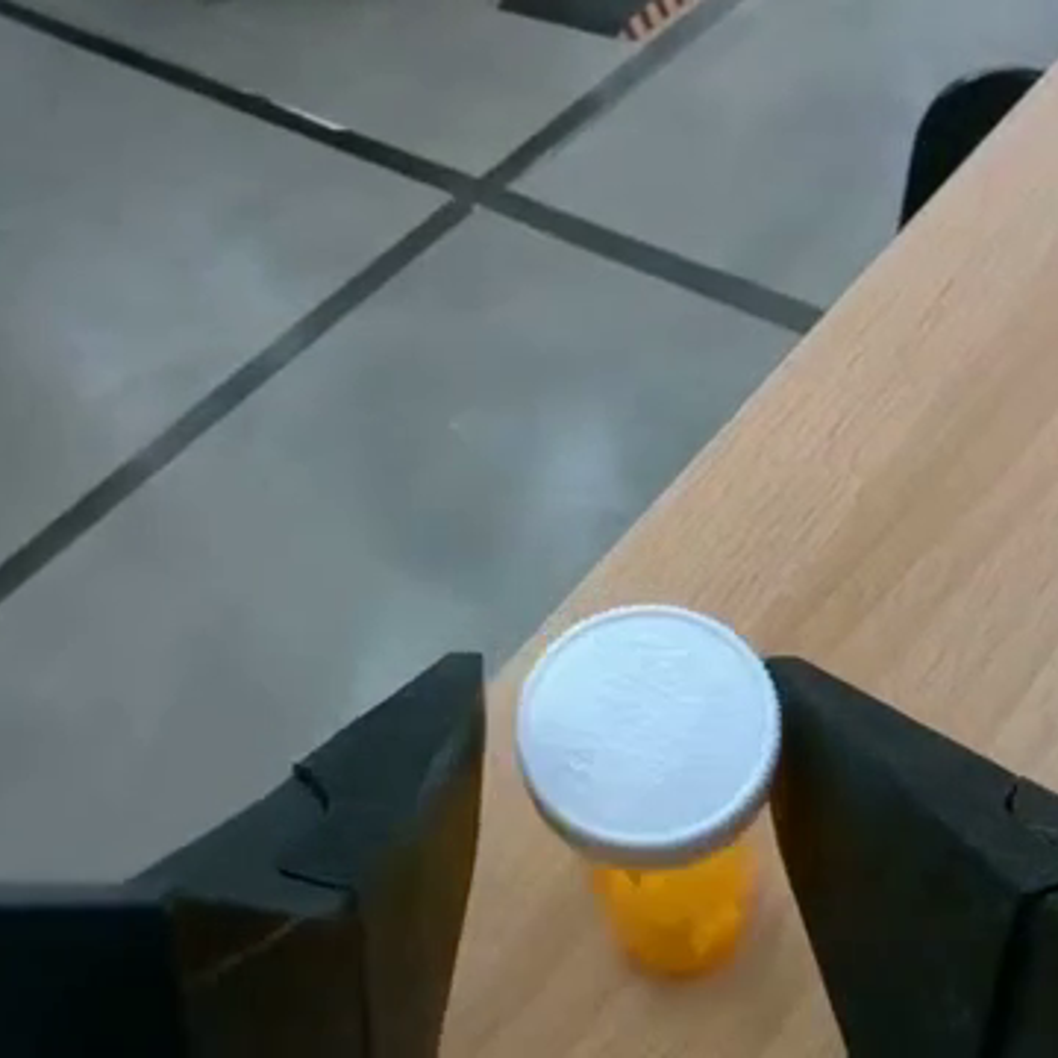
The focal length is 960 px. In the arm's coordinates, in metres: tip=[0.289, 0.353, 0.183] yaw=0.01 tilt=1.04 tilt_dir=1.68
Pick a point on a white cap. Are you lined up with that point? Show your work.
White cap: pixel (642, 771)
Going straight down, the gripper lands at: (640, 703)
Gap right in the image ≈ 0.001 m
Gap up in the image ≈ -0.015 m
Image right, in the arm's axes = (cos(yaw), sin(yaw)) = (cos(0.01), sin(0.01)) = (1.000, 0.010)
Image up, in the arm's axes = (-sin(yaw), cos(yaw)) = (-0.010, 1.000)
Move = gap right × image right + gap up × image up = 0.001 × (1.000, 0.010) + (-0.015) × (-0.010, 1.000) = (0.001, -0.015) m
Target = tip + move = (0.289, 0.353) + (0.001, -0.015) = (0.290, 0.338) m
Length of the move = √(0.001² + (-0.015)²) = 0.015 m
Lined up (within 0.02 m)? 0.015 < 0.02, so yes
